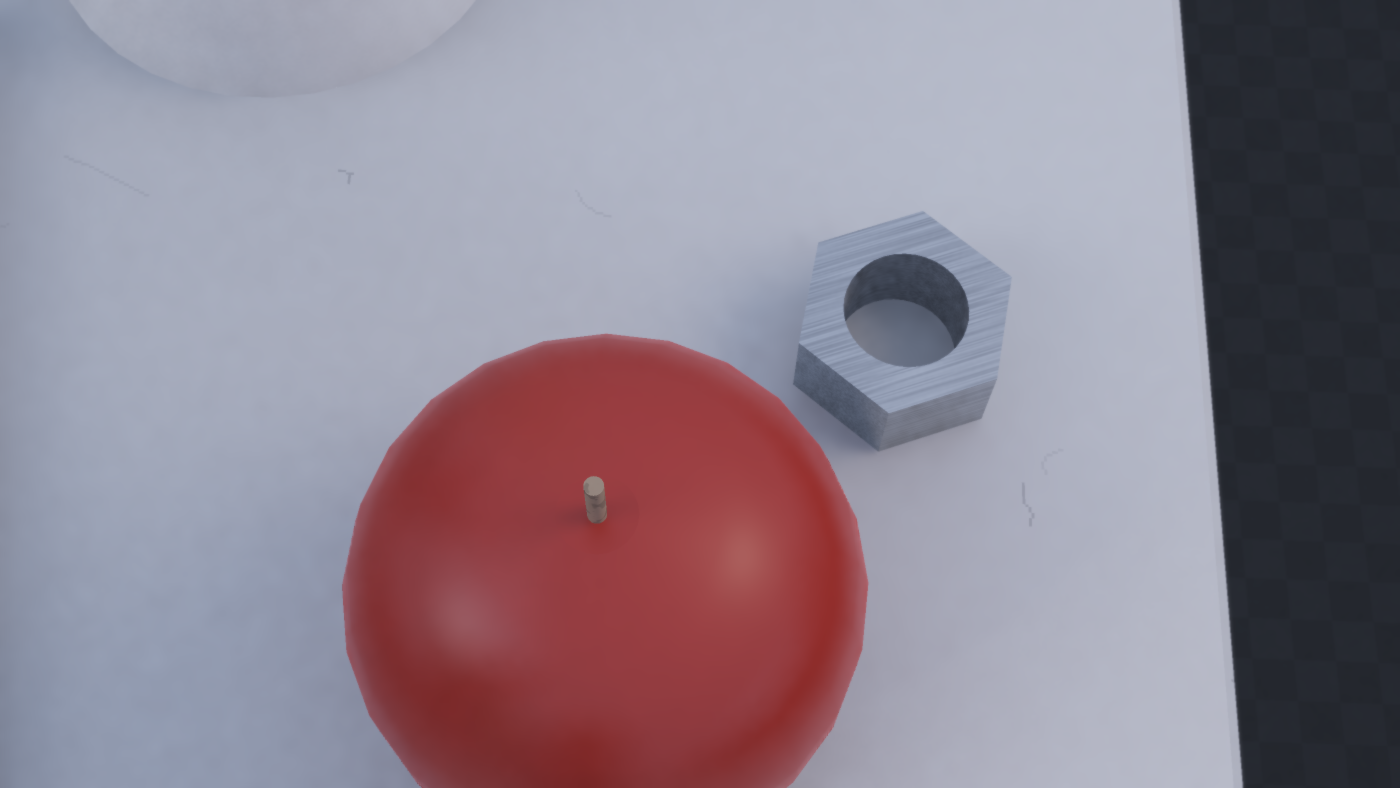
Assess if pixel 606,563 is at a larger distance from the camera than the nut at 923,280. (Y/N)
N.
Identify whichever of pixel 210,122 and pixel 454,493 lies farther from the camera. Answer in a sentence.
Of the pair pixel 210,122 and pixel 454,493, the one farther out is pixel 210,122.
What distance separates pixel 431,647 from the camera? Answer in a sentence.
The distance between the lens and pixel 431,647 is 23.4 centimetres.
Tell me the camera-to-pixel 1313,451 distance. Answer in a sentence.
Relative to the camera, pixel 1313,451 sits at a depth of 96.0 centimetres.
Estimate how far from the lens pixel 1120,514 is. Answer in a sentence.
In this image, the depth of pixel 1120,514 is roughly 30.5 centimetres.
